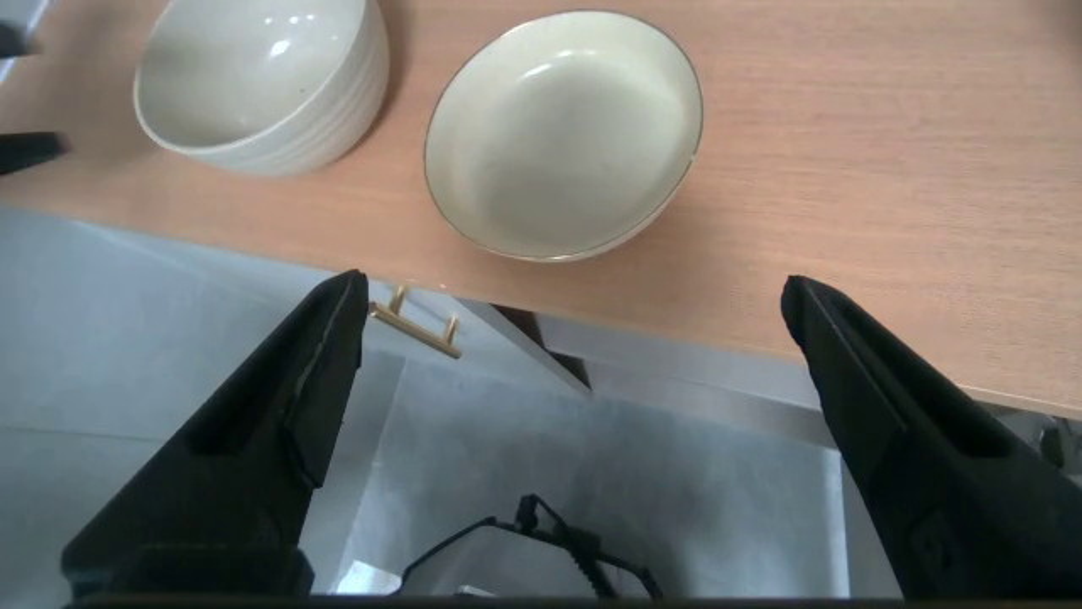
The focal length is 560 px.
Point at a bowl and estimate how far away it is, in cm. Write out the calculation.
Location: (261, 76)
Endpoints: (134, 87), (384, 87)
Size in the image = 384 − 134 = 250 px
Real size ≈ 14.7 cm
Depth = focal length × real size ÷ size in the image = 560 × 14.7 ÷ 250 = 32.9 cm
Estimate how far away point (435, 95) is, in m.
0.358
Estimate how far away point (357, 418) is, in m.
1.066
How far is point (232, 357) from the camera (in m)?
0.735
